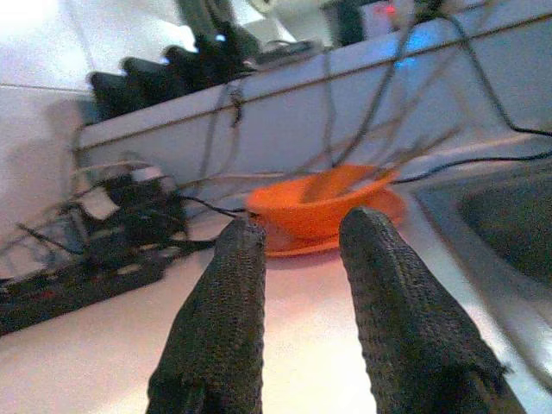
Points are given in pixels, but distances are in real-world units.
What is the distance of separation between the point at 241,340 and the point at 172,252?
1.478 ft

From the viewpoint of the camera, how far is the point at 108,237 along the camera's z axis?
1.313ft

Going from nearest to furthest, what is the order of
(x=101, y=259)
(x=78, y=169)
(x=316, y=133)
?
(x=101, y=259) < (x=316, y=133) < (x=78, y=169)

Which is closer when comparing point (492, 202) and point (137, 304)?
point (137, 304)

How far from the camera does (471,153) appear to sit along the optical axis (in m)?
0.538

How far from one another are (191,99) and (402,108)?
35.2 centimetres

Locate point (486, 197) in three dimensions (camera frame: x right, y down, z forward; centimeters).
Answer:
(27.5, -1.5, 45.9)

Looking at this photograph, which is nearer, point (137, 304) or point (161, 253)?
point (137, 304)

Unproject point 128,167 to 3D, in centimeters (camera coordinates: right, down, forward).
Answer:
(-29.4, -7.8, 67.6)

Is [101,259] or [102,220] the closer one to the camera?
[101,259]

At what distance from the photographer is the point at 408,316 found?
61 mm

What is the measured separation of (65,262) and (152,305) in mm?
151

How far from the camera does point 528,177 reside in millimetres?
462

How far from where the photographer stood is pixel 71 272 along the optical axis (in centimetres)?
41.2

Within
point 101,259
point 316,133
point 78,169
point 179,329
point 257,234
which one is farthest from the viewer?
point 78,169

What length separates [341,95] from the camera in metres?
0.551

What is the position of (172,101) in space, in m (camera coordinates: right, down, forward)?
(-0.189, -0.189, 0.616)

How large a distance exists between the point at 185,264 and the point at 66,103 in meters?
0.490

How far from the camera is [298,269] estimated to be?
1.148 feet

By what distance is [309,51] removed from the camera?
0.522 metres

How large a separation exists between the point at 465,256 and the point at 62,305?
1.380 feet

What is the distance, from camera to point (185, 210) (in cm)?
65.1

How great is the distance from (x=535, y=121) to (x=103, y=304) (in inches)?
25.01
